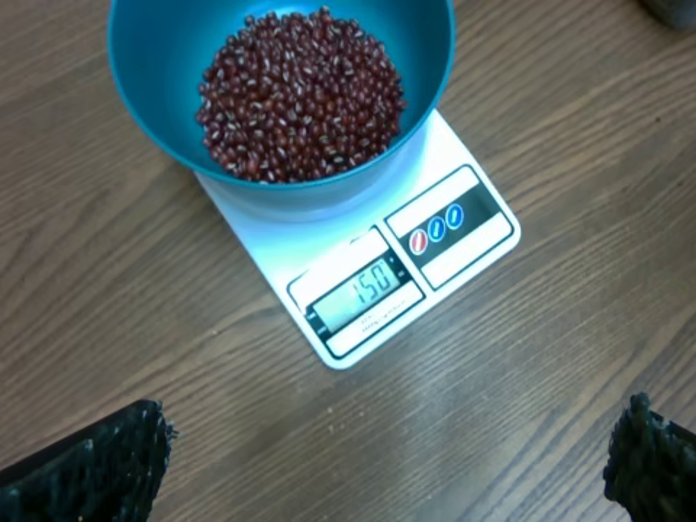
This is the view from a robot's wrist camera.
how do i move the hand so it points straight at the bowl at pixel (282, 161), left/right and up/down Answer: Left: 0.064 m, up: 0.007 m.
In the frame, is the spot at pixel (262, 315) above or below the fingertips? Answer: Above.
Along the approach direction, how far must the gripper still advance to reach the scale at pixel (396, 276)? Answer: ~0.191 m.
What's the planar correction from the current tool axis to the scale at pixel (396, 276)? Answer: Left: 0.001 m, down: 0.066 m.
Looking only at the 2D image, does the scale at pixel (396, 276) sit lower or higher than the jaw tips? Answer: Higher.
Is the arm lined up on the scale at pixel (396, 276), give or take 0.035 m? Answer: No.
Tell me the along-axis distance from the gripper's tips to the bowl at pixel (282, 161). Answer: ~0.190 m.
